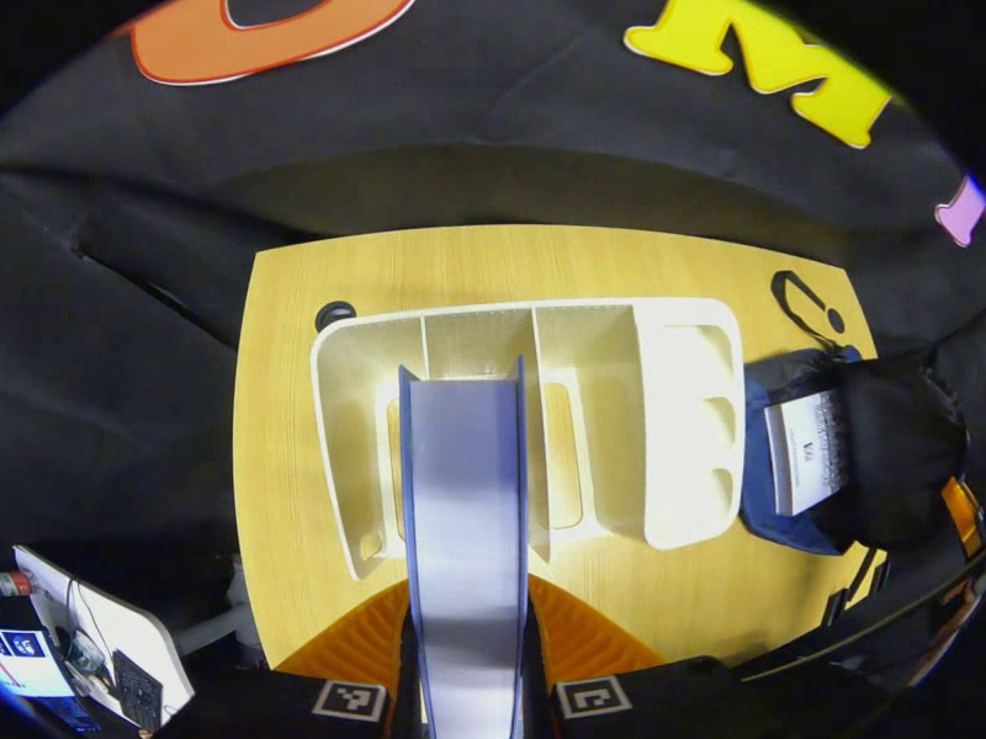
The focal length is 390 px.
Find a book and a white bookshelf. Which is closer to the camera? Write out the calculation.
Book: at (462, 548), depth: about 11.6 cm
White bookshelf: at (647, 425), depth: about 27.8 cm
Comparison: 11.6 < 27.8
Answer: book
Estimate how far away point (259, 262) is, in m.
0.48
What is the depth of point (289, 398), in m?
0.45
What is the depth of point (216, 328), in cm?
72.3
